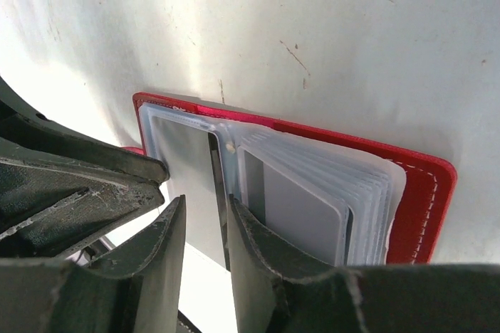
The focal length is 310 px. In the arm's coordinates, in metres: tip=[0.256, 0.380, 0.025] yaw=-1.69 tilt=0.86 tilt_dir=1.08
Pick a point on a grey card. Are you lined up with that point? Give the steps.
Grey card: pixel (190, 157)
Going straight down, the gripper lands at: (216, 199)
Gap right in the picture ≈ -0.021 m
Gap up in the picture ≈ 0.015 m
Picture right, in the arm's axes = (cos(yaw), sin(yaw)) = (cos(-1.69), sin(-1.69)) = (-0.119, -0.993)
Picture up, in the arm's axes = (-sin(yaw), cos(yaw)) = (0.993, -0.119)
Move = gap right × picture right + gap up × picture up = -0.021 × (-0.119, -0.993) + 0.015 × (0.993, -0.119) = (0.017, 0.019) m
Goal = tip + move = (0.256, 0.380) + (0.017, 0.019) = (0.273, 0.399) m
Distance to move = √(0.017² + 0.019²) = 0.025 m
Lined up (within 0.02 m)? 0.025 ≥ 0.02, so no
